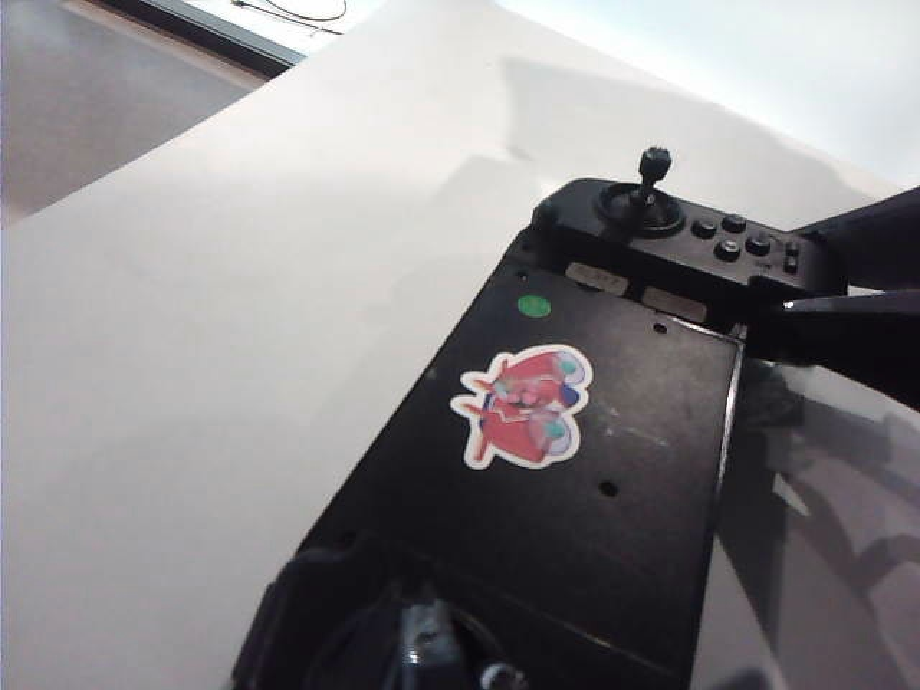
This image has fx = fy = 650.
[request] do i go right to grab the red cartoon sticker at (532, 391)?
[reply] yes
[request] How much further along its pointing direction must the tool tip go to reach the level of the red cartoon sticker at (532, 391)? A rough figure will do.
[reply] approx. 8 cm
